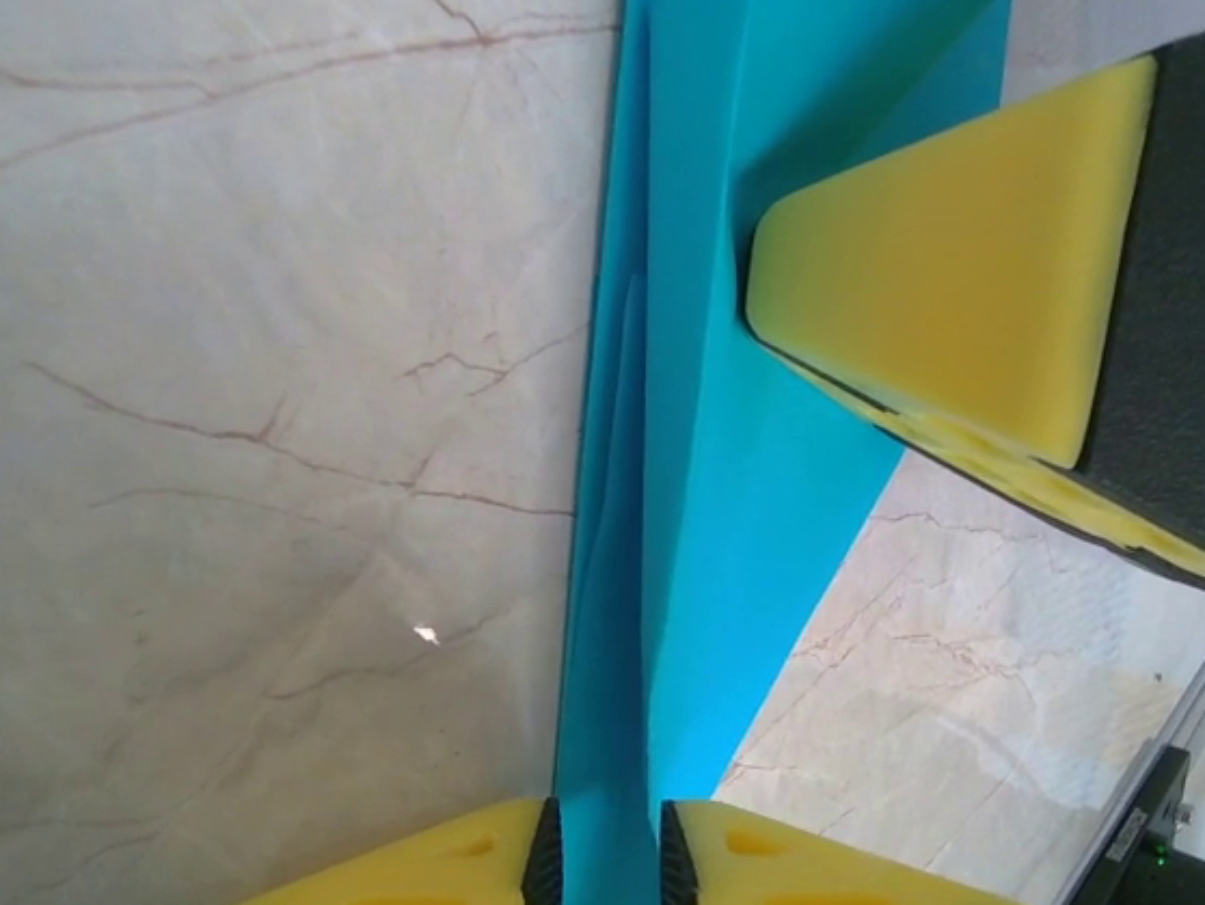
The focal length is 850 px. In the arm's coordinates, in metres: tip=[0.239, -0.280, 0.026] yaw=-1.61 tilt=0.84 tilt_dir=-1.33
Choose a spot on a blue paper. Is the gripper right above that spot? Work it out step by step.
Blue paper: pixel (728, 484)
Spot straight below the gripper: (553, 810)
Offset right in the picture ≈ 0.030 m
Offset up in the picture ≈ 0.034 m
Picture right, in the arm's axes = (cos(yaw), sin(yaw)) = (cos(-1.61), sin(-1.61)) = (-0.039, -0.999)
Picture up, in the arm's axes = (-sin(yaw), cos(yaw)) = (0.999, -0.039)
Move = offset right × picture right + offset up × picture up = 0.030 × (-0.039, -0.999) + 0.034 × (0.999, -0.039) = (0.033, -0.031) m
New position = tip + move = (0.239, -0.280) + (0.033, -0.031) = (0.272, -0.311) m
Distance to move = √(0.033² + (-0.031)²) = 0.045 m
Lined up (within 0.02 m)? 0.045 ≥ 0.02, so no
